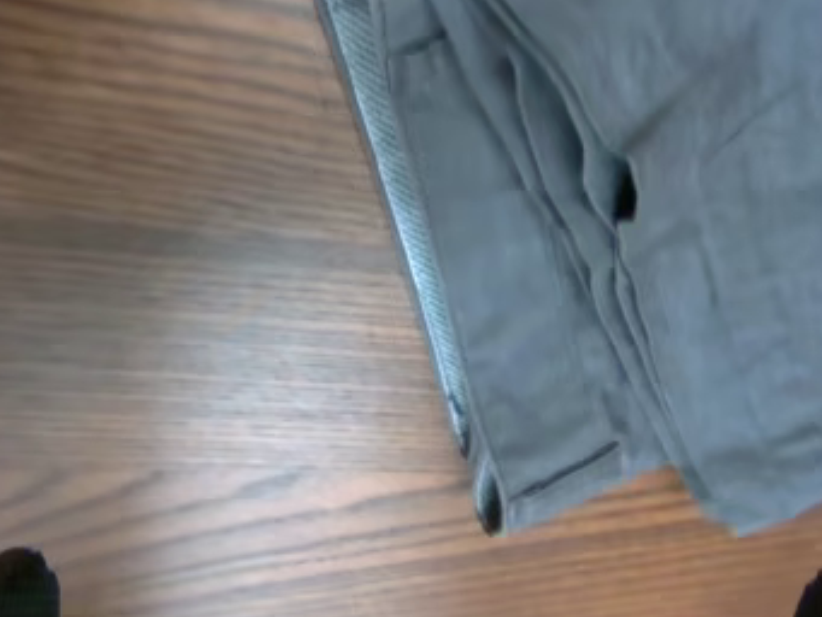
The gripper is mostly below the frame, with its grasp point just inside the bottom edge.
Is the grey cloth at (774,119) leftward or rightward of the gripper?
right
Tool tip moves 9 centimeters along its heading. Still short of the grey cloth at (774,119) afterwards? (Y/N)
Y
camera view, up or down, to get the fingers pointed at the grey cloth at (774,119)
up
